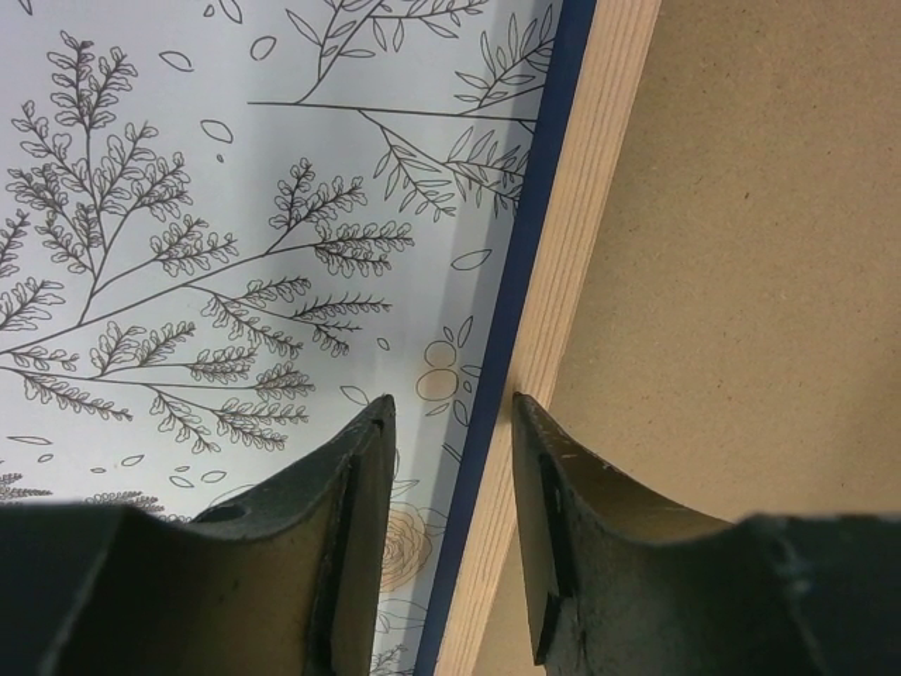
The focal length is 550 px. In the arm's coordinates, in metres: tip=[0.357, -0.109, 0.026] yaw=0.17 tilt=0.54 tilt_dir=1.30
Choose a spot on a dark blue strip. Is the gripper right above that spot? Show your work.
Dark blue strip: pixel (532, 197)
Spot straight below the gripper: (437, 384)
Gap right in the image ≈ 0.024 m
Gap up in the image ≈ 0.055 m
Image right, in the arm's axes = (cos(yaw), sin(yaw)) = (cos(0.17), sin(0.17)) = (0.986, 0.169)
Image up, in the arm's axes = (-sin(yaw), cos(yaw)) = (-0.169, 0.986)
Move = gap right · image right + gap up · image up = 0.024 · (0.986, 0.169) + 0.055 · (-0.169, 0.986) = (0.014, 0.058) m
New position = tip + move = (0.357, -0.109) + (0.014, 0.058) = (0.371, -0.051) m
Distance to move = √(0.014² + 0.058²) = 0.060 m
Lined up (within 0.02 m)? 0.060 ≥ 0.02, so no
